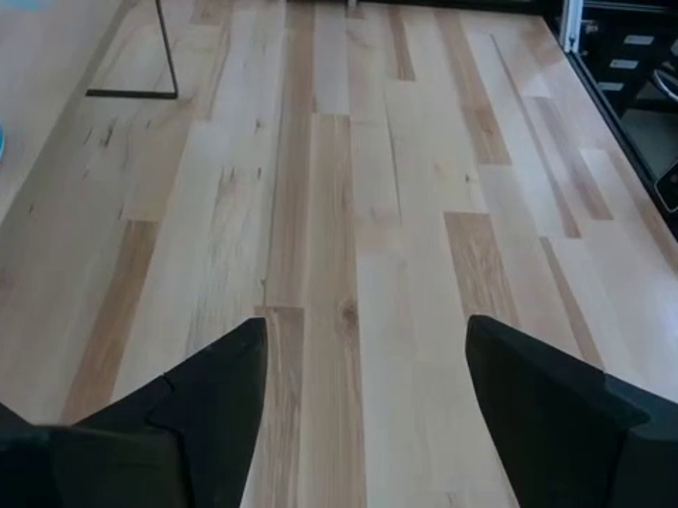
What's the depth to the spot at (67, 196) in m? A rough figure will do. 0.41 m
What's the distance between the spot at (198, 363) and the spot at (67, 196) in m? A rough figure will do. 0.41 m
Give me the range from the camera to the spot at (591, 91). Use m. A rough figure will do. 0.61 m
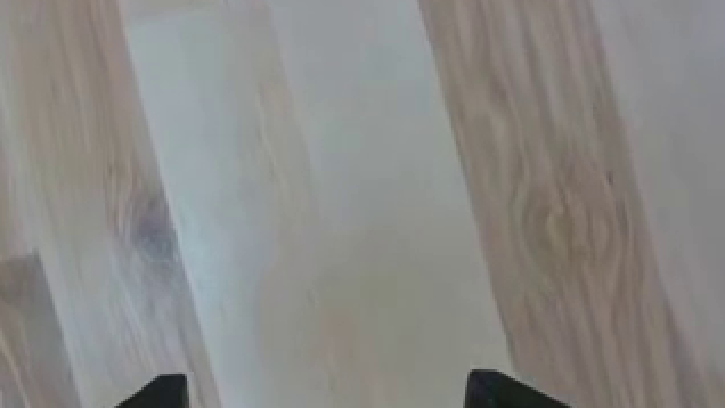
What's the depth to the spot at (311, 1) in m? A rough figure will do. 0.22 m
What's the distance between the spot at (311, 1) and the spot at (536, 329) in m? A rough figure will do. 0.12 m
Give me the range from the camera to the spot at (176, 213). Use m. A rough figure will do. 0.22 m
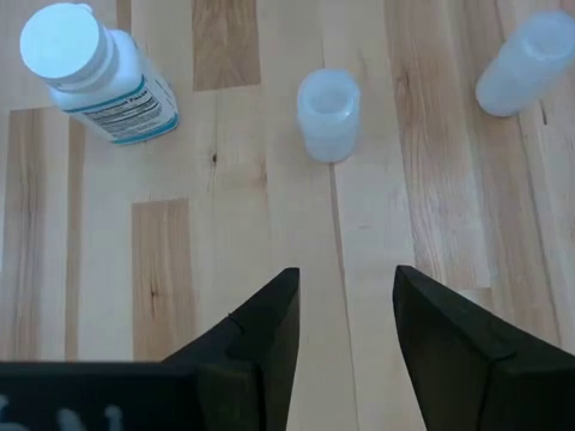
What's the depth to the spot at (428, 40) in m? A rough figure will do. 0.26 m
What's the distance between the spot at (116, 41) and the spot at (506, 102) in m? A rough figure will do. 0.22 m
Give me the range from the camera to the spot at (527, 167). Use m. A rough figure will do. 0.24 m
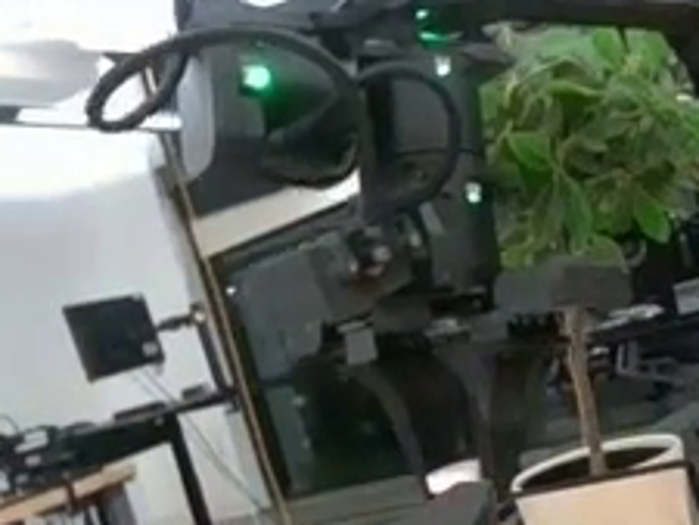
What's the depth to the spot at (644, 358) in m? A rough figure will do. 3.38 m
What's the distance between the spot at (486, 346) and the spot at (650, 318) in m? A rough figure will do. 3.10 m
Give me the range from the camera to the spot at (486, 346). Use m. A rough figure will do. 0.45 m
